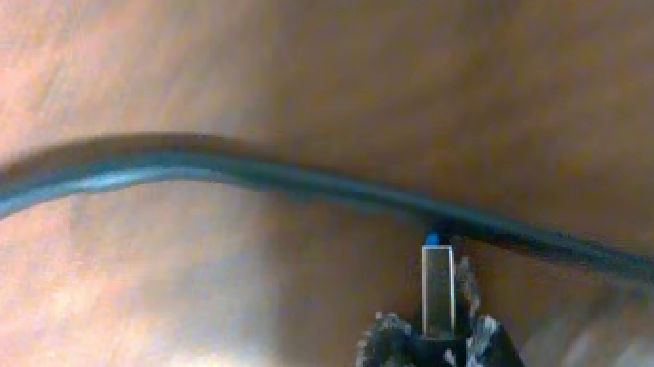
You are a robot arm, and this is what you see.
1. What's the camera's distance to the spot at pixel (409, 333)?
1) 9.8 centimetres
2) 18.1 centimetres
1
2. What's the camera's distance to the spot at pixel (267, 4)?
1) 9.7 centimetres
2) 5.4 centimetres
1
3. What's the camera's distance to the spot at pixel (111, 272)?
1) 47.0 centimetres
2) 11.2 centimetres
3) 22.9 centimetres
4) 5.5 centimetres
2
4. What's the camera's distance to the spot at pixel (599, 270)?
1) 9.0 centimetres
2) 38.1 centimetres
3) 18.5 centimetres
1
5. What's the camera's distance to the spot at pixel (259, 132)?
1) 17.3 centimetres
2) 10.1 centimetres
2
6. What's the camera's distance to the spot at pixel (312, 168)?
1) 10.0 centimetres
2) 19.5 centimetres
1
